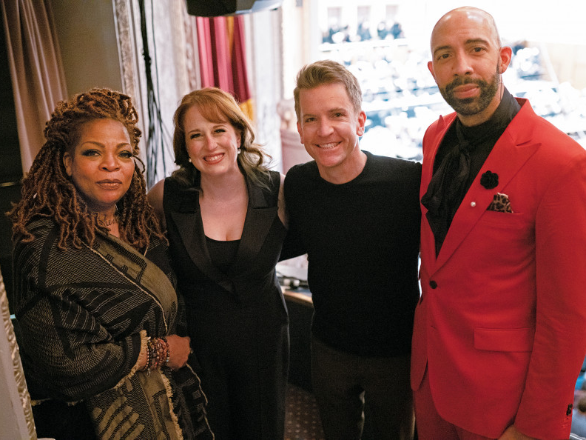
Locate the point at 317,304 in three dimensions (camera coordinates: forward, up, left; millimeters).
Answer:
(1749, -293, -83)

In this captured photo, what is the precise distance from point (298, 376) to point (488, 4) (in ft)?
9.02

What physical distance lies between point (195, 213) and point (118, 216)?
0.84ft

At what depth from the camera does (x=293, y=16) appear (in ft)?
17.0

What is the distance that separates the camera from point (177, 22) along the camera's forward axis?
3.49 meters

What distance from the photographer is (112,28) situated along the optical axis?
2.23 metres

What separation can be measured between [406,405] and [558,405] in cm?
59

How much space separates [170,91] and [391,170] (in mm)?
2255

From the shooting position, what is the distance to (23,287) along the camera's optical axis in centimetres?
133

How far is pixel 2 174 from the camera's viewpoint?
8.39 ft

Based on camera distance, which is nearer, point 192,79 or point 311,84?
point 311,84

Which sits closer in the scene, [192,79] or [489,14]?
[489,14]

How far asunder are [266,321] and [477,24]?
3.71ft

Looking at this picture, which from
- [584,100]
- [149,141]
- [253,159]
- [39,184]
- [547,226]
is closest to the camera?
[547,226]

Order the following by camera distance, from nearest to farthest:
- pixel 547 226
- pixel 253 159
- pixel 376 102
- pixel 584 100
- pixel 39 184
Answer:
1. pixel 547 226
2. pixel 39 184
3. pixel 253 159
4. pixel 584 100
5. pixel 376 102

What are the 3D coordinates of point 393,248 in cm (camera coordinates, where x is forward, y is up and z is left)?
(158, -9, -32)

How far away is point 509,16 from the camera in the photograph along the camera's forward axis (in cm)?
344

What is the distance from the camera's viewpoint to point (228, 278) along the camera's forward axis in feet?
5.57

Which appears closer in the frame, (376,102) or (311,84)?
(311,84)

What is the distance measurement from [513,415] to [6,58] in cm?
263

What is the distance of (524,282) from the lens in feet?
4.00

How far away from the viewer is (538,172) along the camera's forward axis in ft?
3.73

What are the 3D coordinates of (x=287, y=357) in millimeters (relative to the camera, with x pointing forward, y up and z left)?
(1868, -507, 20)
